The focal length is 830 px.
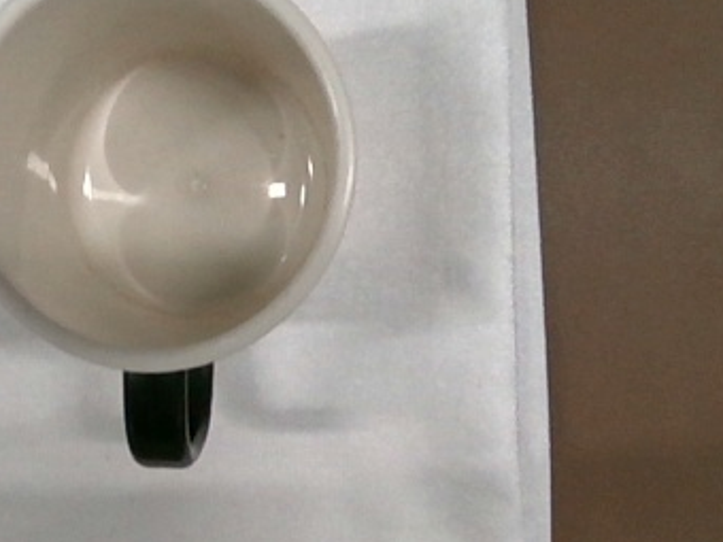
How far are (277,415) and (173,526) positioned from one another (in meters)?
0.052

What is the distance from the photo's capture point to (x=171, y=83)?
0.267 meters

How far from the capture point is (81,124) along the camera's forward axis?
0.263m

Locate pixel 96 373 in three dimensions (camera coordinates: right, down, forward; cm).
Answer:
(-8.9, 3.4, 26.7)

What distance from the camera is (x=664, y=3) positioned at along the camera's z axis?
28.0 centimetres

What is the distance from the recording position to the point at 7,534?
26.3 centimetres

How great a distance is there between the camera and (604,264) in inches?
11.03

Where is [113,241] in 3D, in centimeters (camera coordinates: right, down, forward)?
(-8.2, -1.0, 26.7)

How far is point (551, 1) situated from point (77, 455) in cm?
21.5

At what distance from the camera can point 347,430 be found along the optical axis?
27.0 cm

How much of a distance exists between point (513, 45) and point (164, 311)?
0.457 ft

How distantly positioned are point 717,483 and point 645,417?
1.30 inches

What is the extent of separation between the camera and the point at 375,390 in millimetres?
271

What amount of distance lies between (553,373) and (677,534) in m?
0.069

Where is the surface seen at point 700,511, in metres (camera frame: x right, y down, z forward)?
(0.112, 0.081, 0.284)

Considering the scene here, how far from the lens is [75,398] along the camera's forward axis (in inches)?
10.49

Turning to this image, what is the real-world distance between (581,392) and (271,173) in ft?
0.411

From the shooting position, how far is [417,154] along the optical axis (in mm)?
270
